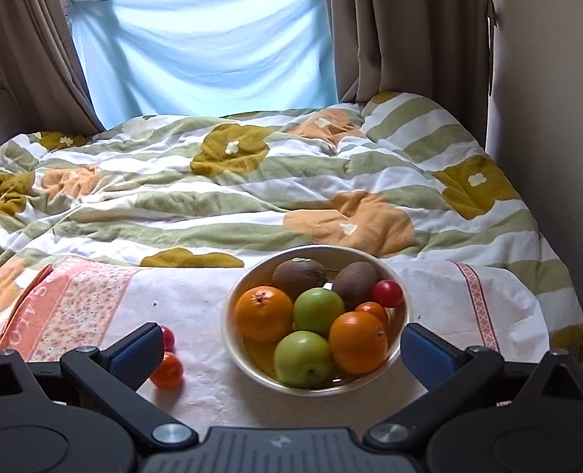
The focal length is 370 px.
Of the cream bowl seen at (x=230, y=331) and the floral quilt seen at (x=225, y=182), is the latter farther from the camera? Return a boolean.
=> true
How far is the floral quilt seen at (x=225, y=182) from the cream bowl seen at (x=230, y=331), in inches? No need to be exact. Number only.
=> 27
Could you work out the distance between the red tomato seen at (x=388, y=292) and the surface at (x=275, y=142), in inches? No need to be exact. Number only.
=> 29
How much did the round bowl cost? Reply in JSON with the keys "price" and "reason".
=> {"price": null, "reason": "The photo doesn't show what the bowl cost."}
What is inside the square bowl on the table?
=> The bowl is round; it holds fruit or vegetables.
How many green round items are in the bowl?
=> There are two green round items in the bowl.
